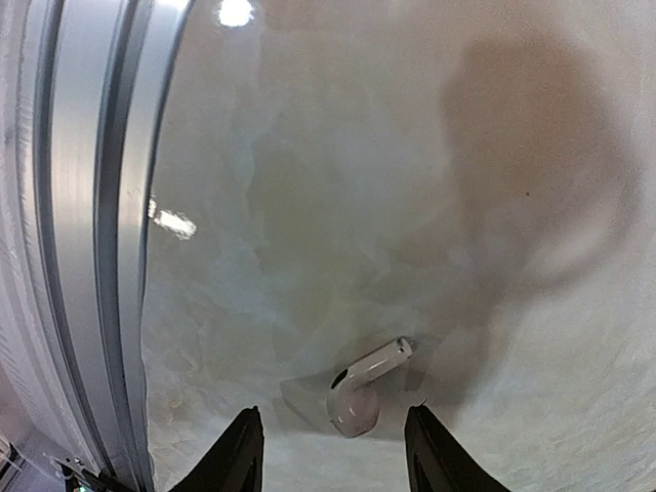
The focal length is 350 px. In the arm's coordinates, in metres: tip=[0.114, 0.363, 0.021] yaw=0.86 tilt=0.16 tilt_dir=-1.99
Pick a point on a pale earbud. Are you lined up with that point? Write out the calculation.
Pale earbud: at (354, 409)
Spot straight below the gripper: (336, 408)
Offset right in the image ≈ 0.005 m
Offset up in the image ≈ 0.000 m
Image right, in the arm's axes = (cos(yaw), sin(yaw)) = (cos(0.86), sin(0.86)) = (0.652, 0.758)
Image up, in the arm's axes = (-sin(yaw), cos(yaw)) = (-0.758, 0.652)
Move = offset right * image right + offset up * image up = 0.005 * (0.652, 0.758) + 0.000 * (-0.758, 0.652) = (0.003, 0.004) m
Goal = tip + move = (0.114, 0.363) + (0.003, 0.004) = (0.117, 0.367) m
Distance to move = sqrt(0.003^2 + 0.004^2) = 0.005 m
Lined up (within 0.02 m)? 0.005 < 0.02, so yes
